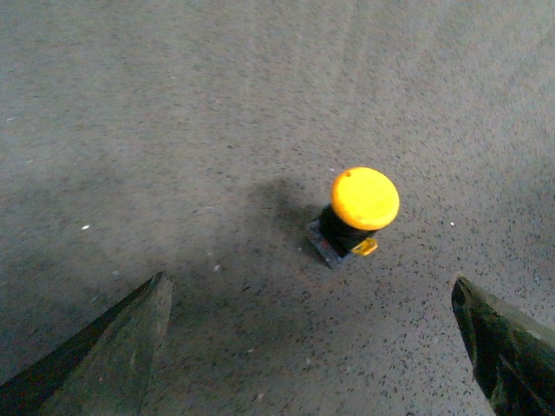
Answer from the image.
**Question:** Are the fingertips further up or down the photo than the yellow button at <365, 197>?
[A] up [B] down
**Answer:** [B]

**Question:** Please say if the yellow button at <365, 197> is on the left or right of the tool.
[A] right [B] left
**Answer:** [A]

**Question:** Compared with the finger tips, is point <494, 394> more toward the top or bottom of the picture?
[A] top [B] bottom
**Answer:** [B]

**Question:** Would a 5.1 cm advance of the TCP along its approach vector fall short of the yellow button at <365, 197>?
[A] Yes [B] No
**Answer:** [A]

